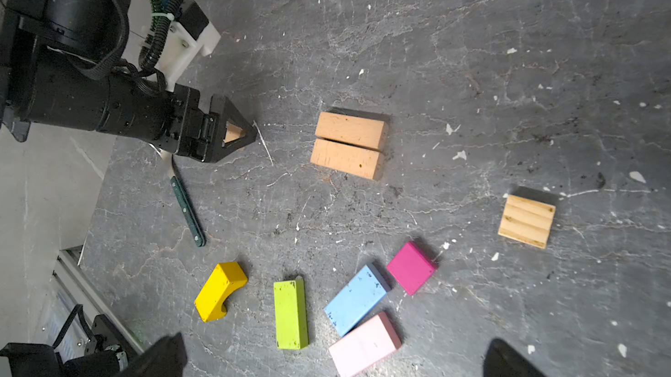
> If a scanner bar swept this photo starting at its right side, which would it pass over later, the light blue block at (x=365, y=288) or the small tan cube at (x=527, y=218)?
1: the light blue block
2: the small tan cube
1
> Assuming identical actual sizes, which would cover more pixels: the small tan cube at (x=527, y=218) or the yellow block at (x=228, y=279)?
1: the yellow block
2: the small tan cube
2
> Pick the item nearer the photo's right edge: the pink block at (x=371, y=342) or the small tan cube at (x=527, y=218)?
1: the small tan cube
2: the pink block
1
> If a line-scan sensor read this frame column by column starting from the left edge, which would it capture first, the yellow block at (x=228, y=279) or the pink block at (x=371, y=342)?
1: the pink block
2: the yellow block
2
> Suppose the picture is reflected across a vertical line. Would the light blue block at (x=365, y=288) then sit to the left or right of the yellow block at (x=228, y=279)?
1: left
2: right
1
